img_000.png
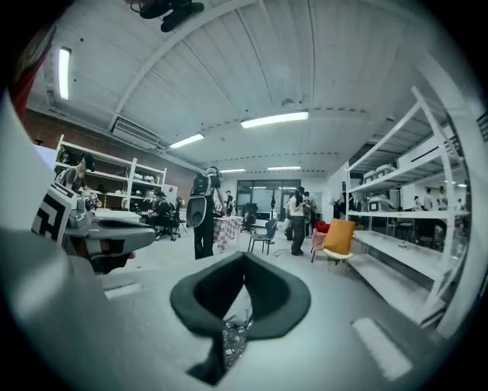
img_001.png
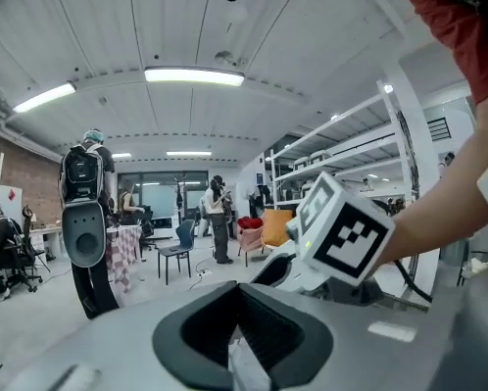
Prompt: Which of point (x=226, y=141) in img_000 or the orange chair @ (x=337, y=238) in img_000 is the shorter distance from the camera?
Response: The nearer one is the orange chair @ (x=337, y=238) in img_000.

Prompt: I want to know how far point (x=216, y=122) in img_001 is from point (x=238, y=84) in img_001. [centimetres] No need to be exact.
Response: I'd say 157 cm.

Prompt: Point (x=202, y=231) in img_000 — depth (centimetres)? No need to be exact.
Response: It's 161 cm away.

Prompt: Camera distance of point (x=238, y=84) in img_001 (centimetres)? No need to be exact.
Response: It's 173 cm away.

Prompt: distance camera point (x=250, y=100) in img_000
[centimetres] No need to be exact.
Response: 176 cm.

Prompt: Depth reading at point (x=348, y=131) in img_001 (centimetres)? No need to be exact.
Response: Its depth is about 171 cm.

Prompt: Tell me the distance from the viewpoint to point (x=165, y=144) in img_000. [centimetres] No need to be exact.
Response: Around 327 cm.

